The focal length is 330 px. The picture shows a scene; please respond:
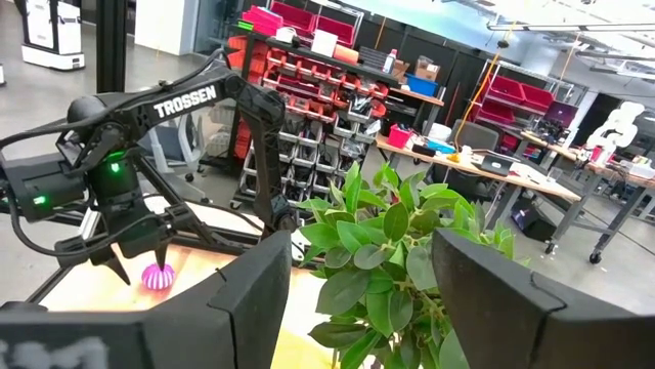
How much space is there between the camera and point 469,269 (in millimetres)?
81

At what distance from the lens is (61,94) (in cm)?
336.7

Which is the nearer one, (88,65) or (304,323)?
(304,323)

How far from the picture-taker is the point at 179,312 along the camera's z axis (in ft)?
0.185

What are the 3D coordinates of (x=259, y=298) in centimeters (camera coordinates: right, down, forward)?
(-1.5, 2.5, 7.2)

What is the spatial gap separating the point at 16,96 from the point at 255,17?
2.444 metres

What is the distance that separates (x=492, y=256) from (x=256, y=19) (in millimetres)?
2761

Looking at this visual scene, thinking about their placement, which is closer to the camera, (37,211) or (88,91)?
(37,211)

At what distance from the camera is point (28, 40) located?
3593 mm

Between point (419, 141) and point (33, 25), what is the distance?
166.62 inches

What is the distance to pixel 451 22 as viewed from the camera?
181.81 inches

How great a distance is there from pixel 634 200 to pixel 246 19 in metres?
4.034

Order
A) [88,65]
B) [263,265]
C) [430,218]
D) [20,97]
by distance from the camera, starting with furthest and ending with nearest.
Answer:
[88,65] → [20,97] → [430,218] → [263,265]

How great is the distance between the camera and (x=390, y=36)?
4.592 metres

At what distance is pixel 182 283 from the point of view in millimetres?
658

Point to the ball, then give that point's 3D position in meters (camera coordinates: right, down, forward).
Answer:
(157, 276), at (-0.320, 0.168, 0.615)

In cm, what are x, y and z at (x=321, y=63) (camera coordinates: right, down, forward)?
(-4.4, -79.9, 215.1)

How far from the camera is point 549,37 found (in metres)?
4.648
